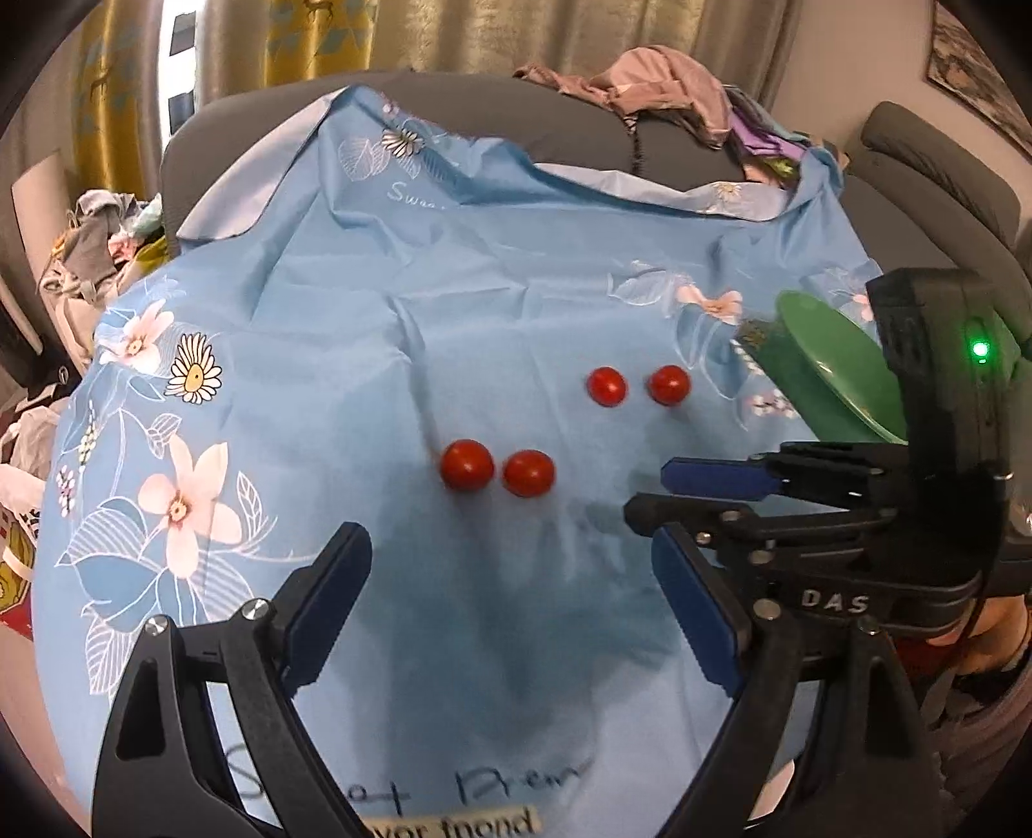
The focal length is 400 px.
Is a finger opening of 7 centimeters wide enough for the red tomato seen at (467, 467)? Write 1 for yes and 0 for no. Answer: 1
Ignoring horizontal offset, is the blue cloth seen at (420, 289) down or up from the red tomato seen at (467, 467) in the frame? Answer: Up.
